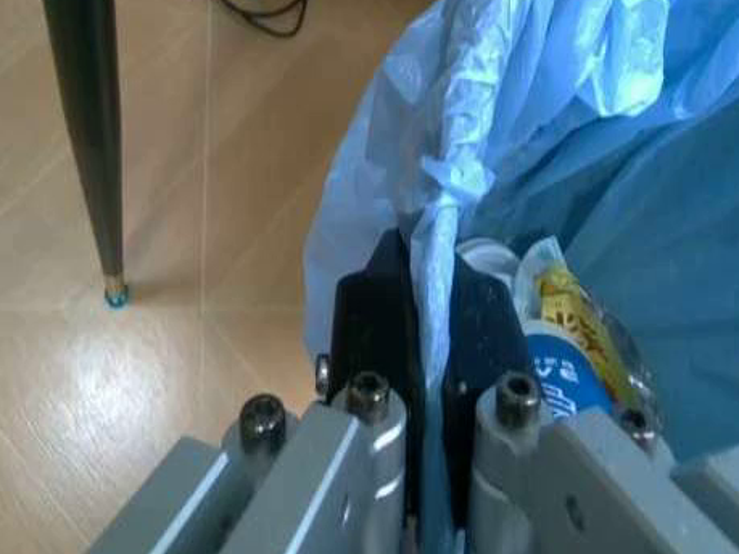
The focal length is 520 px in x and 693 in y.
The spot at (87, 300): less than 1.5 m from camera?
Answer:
Yes
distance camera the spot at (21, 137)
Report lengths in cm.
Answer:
77.0
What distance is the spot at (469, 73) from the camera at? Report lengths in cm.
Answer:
12.0
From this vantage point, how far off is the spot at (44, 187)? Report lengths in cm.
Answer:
76.7
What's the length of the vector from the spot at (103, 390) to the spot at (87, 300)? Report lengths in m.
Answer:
0.103
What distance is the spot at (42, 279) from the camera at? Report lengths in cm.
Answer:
74.6
